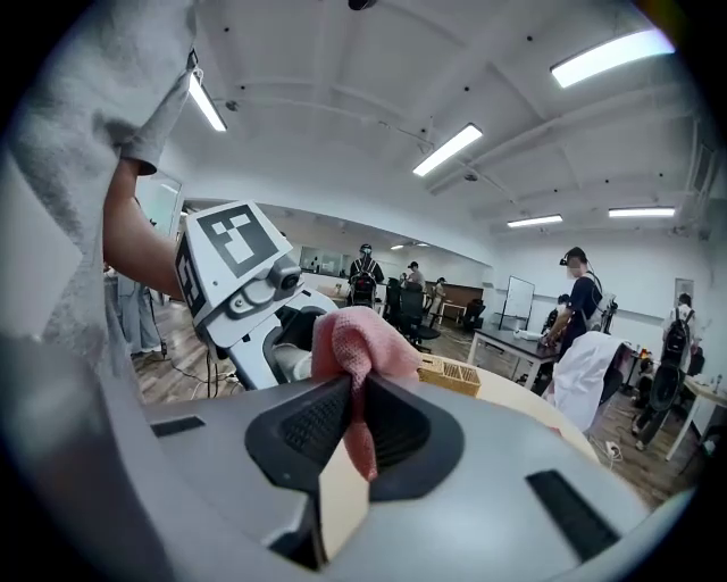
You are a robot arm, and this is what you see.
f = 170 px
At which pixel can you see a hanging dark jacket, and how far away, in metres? No hanging dark jacket visible.
Where in the image do you see a pink cloth, and how far from the camera (in metres)? 354,348, 0.10 m
